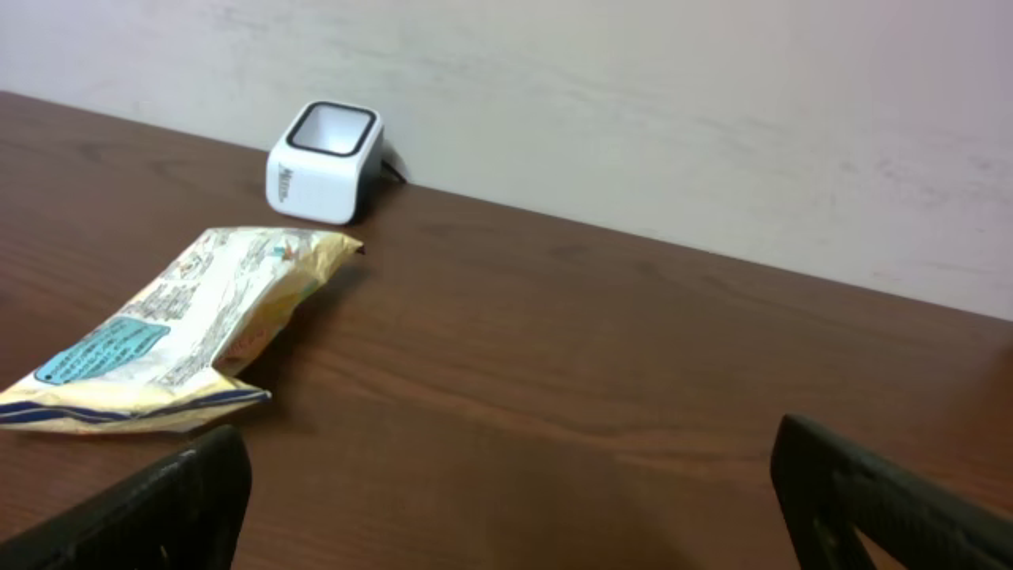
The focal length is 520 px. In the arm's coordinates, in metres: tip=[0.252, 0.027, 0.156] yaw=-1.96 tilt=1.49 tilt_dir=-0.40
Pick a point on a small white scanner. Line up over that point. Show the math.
Small white scanner: at (325, 159)
Spot straight below the gripper: below the image
Offset right in the image ~ -0.157 m
Offset up in the image ~ 0.410 m
Image right, in the arm's axes = (cos(yaw), sin(yaw)) = (cos(-1.96), sin(-1.96)) = (-0.379, -0.925)
Image up, in the arm's axes = (-sin(yaw), cos(yaw)) = (0.925, -0.379)
Move = offset right * image right + offset up * image up = -0.157 * (-0.379, -0.925) + 0.410 * (0.925, -0.379) = (0.439, -0.010) m
Target = tip + move = (0.252, 0.027) + (0.439, -0.010) = (0.691, 0.017) m
Distance to move = sqrt(0.439**2 + (-0.010)**2) = 0.439 m
Lined up before moving (within 0.02 m)? 0.439 >= 0.02, so no
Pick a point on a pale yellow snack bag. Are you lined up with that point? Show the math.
Pale yellow snack bag: at (143, 379)
Spot straight below the gripper: below the image
Offset right in the image ~ -0.160 m
Offset up in the image ~ 0.126 m
Image right, in the arm's axes = (cos(yaw), sin(yaw)) = (cos(-1.96), sin(-1.96)) = (-0.379, -0.925)
Image up, in the arm's axes = (-sin(yaw), cos(yaw)) = (0.925, -0.379)
Move = offset right * image right + offset up * image up = -0.160 * (-0.379, -0.925) + 0.126 * (0.925, -0.379) = (0.177, 0.100) m
Target = tip + move = (0.252, 0.027) + (0.177, 0.100) = (0.429, 0.127) m
Distance to move = sqrt(0.177**2 + 0.100**2) = 0.203 m
Lined up (within 0.02 m)? 0.203 >= 0.02, so no
